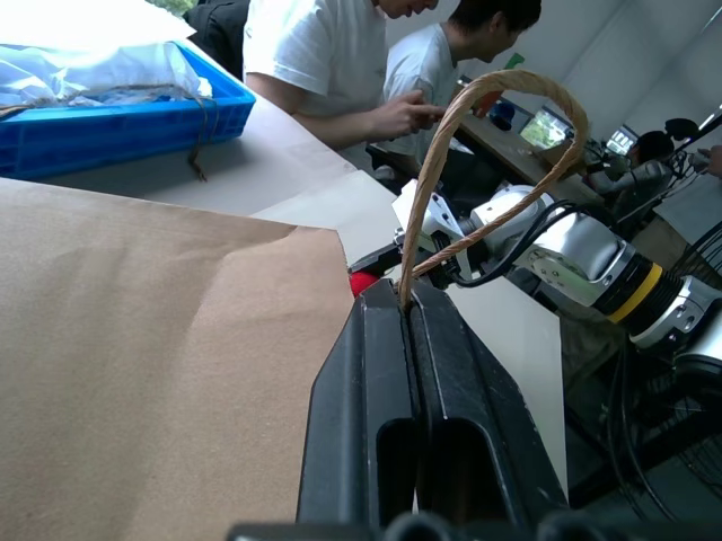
Prompt: What's the z-distance of the surface at 143,519 from the camera? Round it. Say it as you would aloud.
Response: Fourteen centimetres.

Prompt: Depth to the surface at 218,29, please. Round it. Say it as you would aloud.
Response: Eighty-eight centimetres.

Prompt: Which lies at a shorter distance from the camera: the surface at 49,61 or the surface at 120,150?
Response: The surface at 49,61.

Prompt: What depth would a depth sensor at the camera report for the surface at 577,250? Round it. Say it as you would aloud.
Response: Thirty-four centimetres.

Prompt: what depth is the surface at 70,175 at
Round it. Say it as you would aloud.
Response: Thirty-five centimetres.

Prompt: Measure the surface at 120,150 to the surface at 49,61, straight line. Round it. Say it as you would aloud.
Response: Eight centimetres.

Prompt: How far does the surface at 329,358 lie from the point of view of this shot? Round it. Say it as you would aloud.
Response: Seven centimetres.

